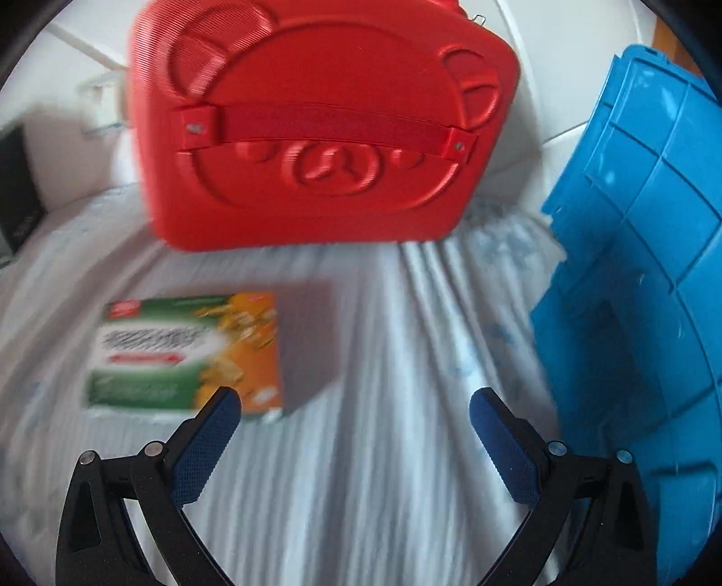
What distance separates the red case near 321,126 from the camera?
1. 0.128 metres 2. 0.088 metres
1. 0.128 metres
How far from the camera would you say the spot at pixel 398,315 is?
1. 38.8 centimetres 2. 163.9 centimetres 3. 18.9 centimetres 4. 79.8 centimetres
3. 18.9 centimetres
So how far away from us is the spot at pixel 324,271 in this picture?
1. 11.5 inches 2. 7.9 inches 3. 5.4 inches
2. 7.9 inches
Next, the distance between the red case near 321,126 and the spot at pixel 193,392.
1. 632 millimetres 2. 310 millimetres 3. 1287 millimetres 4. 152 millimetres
4. 152 millimetres
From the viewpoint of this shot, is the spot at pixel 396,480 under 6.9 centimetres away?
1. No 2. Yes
1. No
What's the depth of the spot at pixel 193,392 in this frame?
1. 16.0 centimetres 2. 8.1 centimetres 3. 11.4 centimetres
3. 11.4 centimetres
